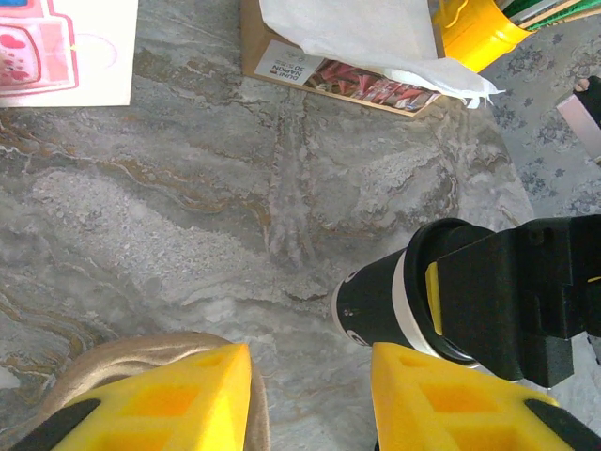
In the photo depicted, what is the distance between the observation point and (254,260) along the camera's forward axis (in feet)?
0.972

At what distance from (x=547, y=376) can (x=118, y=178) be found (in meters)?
0.274

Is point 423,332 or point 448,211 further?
point 448,211

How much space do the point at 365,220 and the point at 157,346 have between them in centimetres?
23.1

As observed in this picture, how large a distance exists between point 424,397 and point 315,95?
0.350 meters

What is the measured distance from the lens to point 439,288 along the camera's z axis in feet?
0.575

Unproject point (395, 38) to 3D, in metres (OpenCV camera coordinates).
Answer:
(0.099, -0.204, 0.398)

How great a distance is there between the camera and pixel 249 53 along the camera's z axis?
322 millimetres

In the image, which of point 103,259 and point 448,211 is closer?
point 103,259

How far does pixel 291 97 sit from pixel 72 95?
0.185 m

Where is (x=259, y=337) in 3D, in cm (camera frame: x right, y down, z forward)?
(-3.5, 8.5, 28.1)

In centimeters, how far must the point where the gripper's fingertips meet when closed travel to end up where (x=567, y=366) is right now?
11.3

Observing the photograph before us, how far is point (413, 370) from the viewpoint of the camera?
74mm

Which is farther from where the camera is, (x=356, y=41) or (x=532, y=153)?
(x=532, y=153)

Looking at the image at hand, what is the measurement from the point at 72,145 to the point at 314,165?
19.5 cm

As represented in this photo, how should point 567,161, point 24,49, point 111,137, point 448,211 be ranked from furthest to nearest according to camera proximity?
point 567,161, point 448,211, point 111,137, point 24,49

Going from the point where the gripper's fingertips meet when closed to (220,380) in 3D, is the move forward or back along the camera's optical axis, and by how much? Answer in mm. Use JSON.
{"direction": "back", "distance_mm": 23}

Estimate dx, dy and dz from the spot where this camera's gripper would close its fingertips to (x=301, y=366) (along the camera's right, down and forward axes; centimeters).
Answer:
(-0.4, 7.6, 19.7)

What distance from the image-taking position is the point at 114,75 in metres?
0.248

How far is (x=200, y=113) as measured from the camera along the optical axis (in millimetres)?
309

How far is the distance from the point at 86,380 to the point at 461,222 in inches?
8.83

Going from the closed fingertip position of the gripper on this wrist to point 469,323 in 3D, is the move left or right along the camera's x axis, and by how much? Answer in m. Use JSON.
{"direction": "right", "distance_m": 0.071}

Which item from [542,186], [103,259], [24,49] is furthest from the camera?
[542,186]

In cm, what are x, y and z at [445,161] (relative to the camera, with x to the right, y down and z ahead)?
(16.9, -7.8, 44.1)

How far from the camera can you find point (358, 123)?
39.1 centimetres

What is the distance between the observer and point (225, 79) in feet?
1.080

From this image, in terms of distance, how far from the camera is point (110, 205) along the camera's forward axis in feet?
0.845
